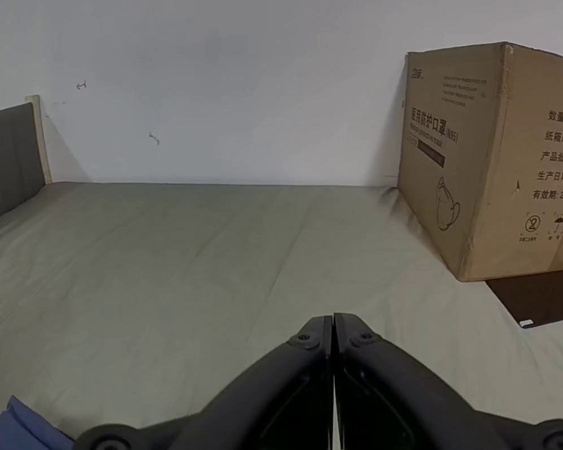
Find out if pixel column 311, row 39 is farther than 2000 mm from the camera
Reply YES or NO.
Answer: NO
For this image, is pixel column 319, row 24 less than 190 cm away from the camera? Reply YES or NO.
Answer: YES
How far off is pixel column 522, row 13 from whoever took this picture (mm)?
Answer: 790 mm
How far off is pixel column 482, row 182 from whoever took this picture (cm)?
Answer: 52.9 cm
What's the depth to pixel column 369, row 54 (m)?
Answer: 0.959 m
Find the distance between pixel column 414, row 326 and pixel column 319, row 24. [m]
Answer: 0.954 m
